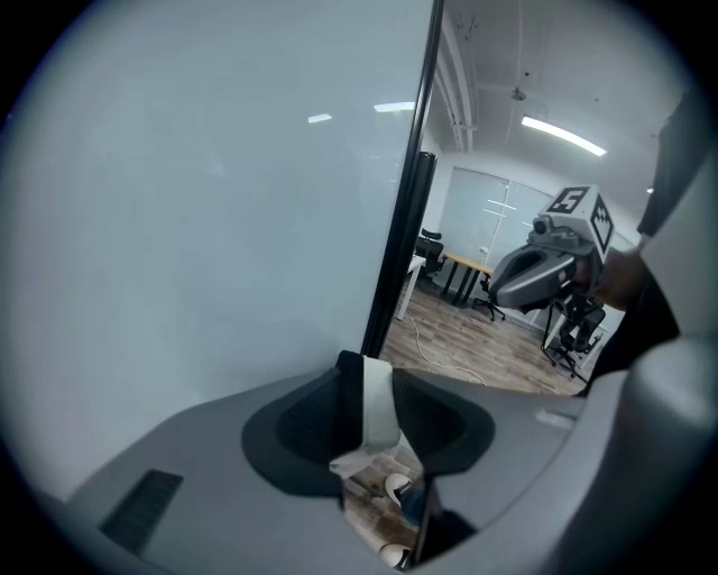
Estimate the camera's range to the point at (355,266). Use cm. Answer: about 10.9 cm
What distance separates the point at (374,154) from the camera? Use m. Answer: about 0.078 m
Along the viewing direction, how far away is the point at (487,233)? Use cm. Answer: about 242.0 cm
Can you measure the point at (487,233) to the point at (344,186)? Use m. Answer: about 3.311 m
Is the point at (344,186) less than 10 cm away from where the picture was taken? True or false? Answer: true
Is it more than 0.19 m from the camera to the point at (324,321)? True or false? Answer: false
